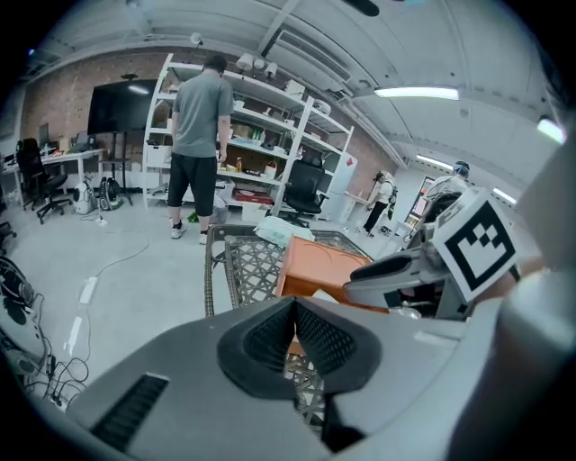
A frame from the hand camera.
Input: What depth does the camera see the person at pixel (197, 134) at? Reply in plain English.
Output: 0.76 m from the camera.
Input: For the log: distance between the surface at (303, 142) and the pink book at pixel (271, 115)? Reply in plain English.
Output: The camera can't see the pink book from here.
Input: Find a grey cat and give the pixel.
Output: I can't see the grey cat here.
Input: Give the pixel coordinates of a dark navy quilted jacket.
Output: No dark navy quilted jacket in view, so I can't say.
